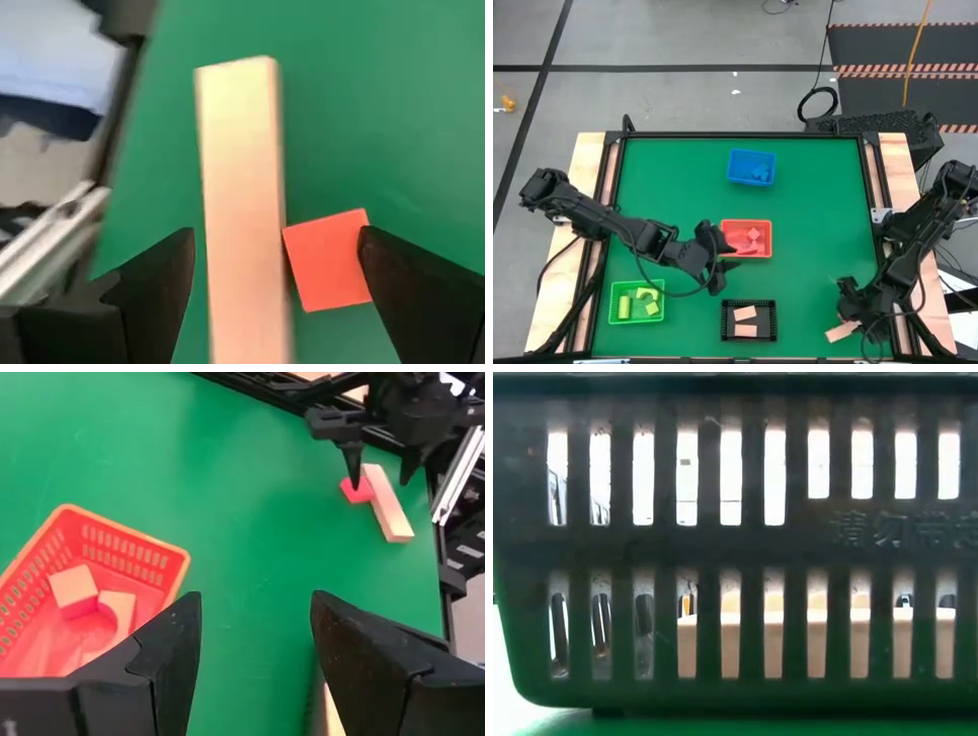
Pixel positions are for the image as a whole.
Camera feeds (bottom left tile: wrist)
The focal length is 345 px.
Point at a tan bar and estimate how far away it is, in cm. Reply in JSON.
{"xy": [388, 514], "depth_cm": 41.1}
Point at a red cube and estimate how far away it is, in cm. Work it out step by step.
Location: (359, 496)
Endpoints: (341, 492), (372, 488)
Apparent span = sqrt((372 - 341)^2 + (492 - 488)^2) = 31 px
Real span: about 4.1 cm
Depth = focal length * real span / apparent span = 345 * 4.1 / 31 = 45.6 cm
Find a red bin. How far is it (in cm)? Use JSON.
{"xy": [41, 611], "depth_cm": 27.5}
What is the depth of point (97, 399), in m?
0.42
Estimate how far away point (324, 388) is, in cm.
46.9
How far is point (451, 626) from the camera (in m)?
0.37
